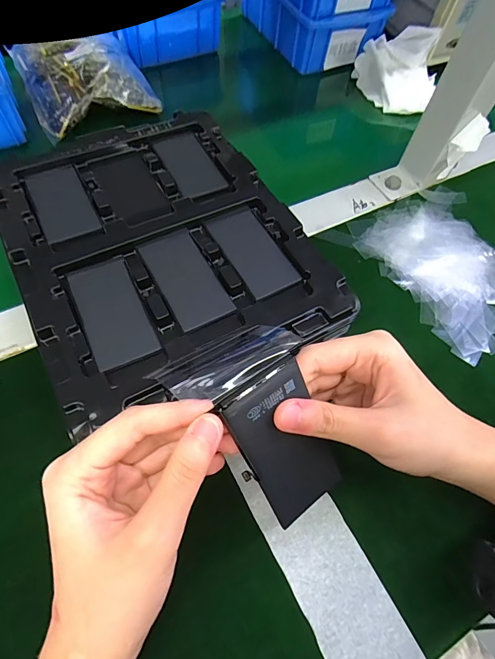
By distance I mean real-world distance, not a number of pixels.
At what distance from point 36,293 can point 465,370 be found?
341 millimetres

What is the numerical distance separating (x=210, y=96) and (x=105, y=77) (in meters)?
0.20

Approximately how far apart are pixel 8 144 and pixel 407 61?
492mm

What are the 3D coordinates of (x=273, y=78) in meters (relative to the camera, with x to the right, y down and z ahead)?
(0.039, -0.383, 0.569)

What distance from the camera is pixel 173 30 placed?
1.573 ft

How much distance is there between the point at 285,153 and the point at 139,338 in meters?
0.48

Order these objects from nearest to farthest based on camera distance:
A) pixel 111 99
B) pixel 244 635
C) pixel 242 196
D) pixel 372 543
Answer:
pixel 244 635 → pixel 372 543 → pixel 242 196 → pixel 111 99

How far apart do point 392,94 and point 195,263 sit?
37.8 cm

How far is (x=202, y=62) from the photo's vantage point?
0.53 meters

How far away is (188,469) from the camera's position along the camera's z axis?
158 mm

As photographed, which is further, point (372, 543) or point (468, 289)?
point (468, 289)

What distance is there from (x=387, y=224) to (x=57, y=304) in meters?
0.31

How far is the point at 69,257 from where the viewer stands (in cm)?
28.9

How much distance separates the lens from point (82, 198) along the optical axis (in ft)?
1.06

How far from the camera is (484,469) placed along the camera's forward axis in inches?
7.47

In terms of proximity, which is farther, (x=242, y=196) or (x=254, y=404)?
(x=242, y=196)

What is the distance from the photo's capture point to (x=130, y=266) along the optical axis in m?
0.29

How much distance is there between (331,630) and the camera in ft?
0.72

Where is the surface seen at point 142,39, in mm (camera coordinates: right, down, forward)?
(-132, -364, 468)

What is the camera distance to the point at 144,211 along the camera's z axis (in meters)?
0.32

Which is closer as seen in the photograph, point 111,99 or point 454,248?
point 454,248

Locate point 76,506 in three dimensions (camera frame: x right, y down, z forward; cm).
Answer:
(-7.1, 7.4, 15.6)

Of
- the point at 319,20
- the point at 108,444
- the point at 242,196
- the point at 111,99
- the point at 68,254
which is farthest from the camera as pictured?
the point at 319,20
